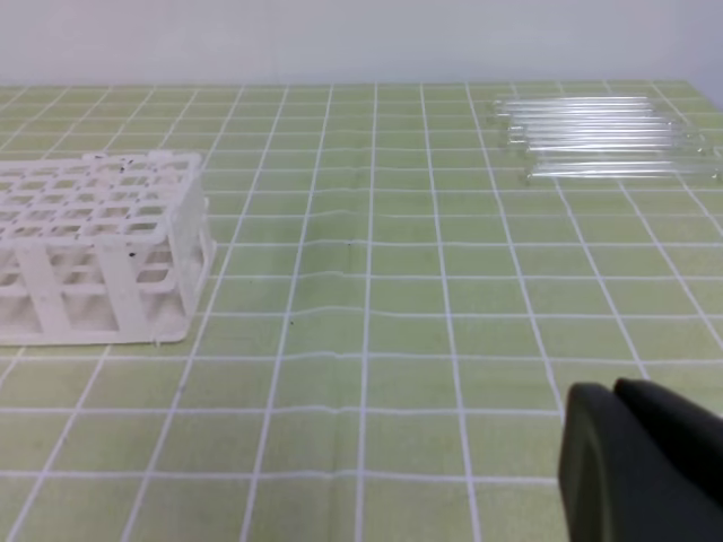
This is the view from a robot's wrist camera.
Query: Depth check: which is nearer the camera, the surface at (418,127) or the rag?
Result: no rag in view
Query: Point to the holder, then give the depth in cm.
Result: (96,242), 34 centimeters
